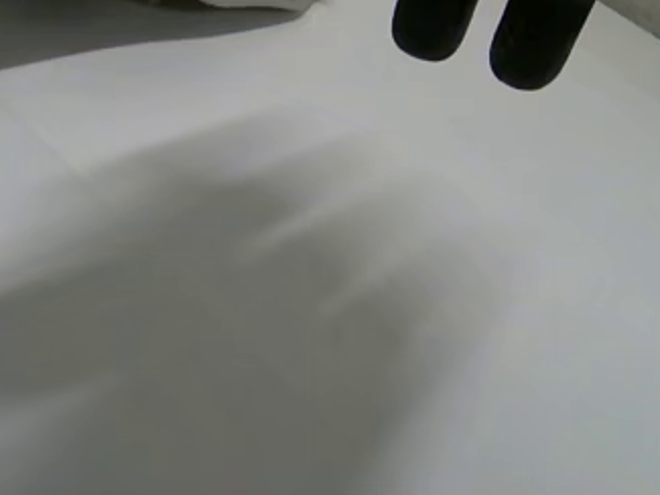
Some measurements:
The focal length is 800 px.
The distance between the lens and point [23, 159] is 18.5 cm.
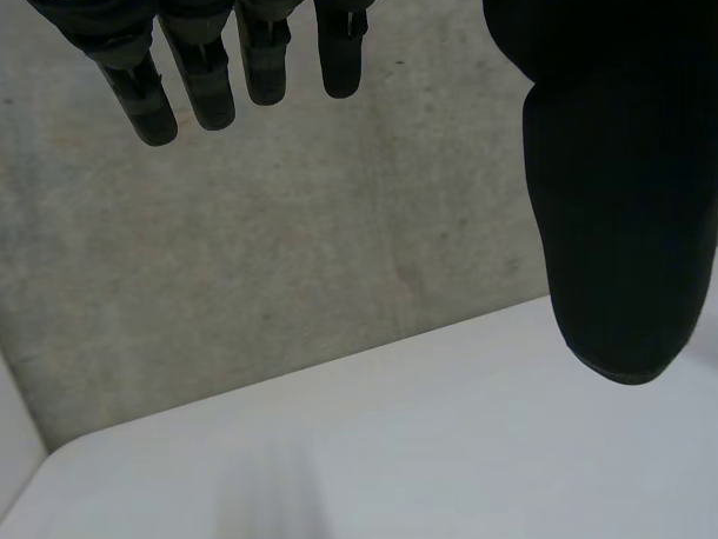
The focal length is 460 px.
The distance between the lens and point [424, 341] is 74.2 cm.
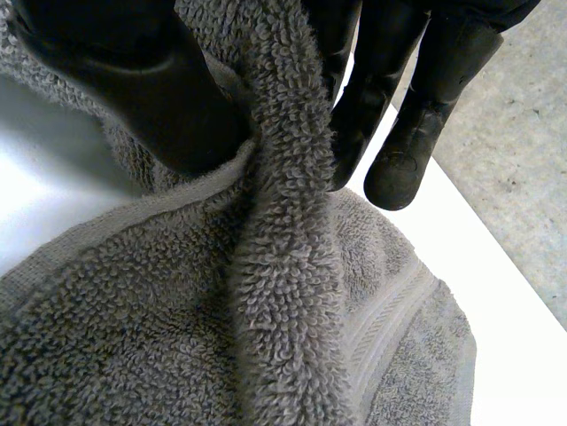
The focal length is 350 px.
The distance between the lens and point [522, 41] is 56.2 cm.
